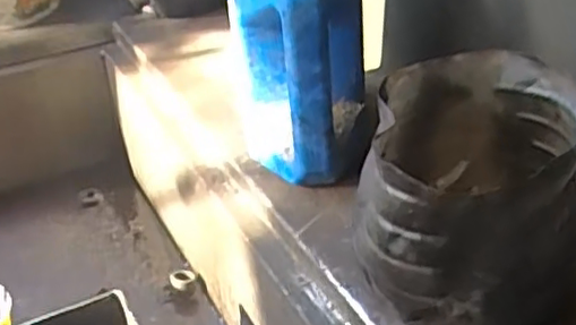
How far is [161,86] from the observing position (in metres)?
0.924

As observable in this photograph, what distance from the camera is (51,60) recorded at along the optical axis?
100.8 centimetres

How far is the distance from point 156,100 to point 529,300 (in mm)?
562

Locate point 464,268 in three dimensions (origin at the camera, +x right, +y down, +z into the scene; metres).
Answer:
(0.115, 0.069, 0.468)

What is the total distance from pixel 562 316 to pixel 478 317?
7.7cm

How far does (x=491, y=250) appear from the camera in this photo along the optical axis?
0.465 meters

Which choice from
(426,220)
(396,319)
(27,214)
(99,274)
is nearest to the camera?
(426,220)

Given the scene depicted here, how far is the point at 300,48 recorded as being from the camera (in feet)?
1.869

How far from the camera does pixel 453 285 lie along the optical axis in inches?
18.94

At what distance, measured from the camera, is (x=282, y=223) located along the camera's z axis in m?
0.658

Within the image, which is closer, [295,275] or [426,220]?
[426,220]

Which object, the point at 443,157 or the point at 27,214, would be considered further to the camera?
the point at 27,214

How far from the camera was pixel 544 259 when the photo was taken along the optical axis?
501mm

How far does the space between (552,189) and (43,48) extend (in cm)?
74.4

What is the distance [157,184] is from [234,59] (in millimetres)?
225

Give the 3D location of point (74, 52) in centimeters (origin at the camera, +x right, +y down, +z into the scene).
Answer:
(-30.5, -15.8, 101.6)

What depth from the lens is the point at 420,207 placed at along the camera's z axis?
1.490 feet

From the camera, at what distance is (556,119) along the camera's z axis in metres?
0.537

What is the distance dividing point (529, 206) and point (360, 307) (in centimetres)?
17.4

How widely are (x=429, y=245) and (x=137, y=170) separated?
2.096 feet

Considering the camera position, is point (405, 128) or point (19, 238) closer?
point (405, 128)

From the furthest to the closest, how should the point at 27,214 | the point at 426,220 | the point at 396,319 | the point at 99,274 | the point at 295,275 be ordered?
the point at 27,214, the point at 99,274, the point at 295,275, the point at 396,319, the point at 426,220

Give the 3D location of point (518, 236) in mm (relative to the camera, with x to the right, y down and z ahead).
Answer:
(152, 48, 471)
